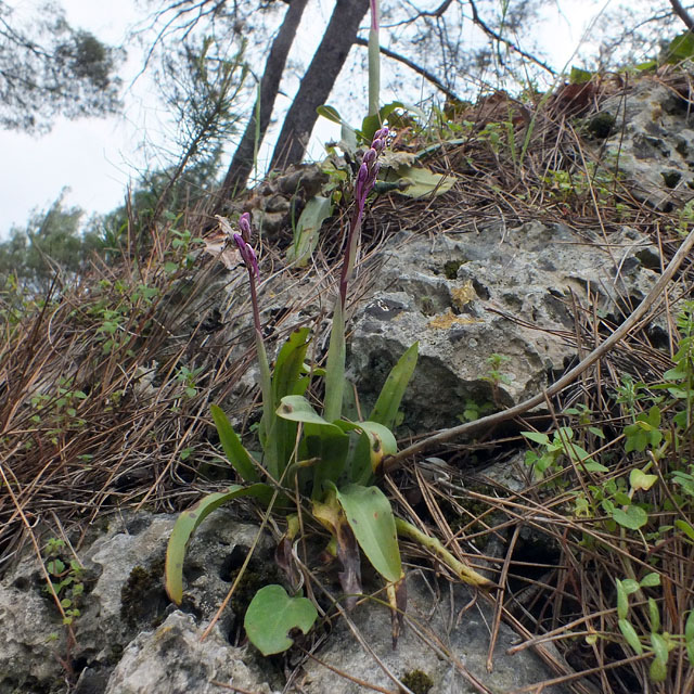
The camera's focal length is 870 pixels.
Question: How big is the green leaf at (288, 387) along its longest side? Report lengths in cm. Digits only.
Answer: 10.6

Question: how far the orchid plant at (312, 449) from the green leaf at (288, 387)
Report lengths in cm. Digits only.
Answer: 5.1

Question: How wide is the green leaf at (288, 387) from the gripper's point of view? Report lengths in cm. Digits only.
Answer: 2.4

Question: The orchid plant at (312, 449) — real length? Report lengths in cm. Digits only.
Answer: 37.1

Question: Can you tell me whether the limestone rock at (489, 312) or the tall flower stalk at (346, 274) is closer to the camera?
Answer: tall flower stalk

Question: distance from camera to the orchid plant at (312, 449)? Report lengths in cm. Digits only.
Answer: 62.2

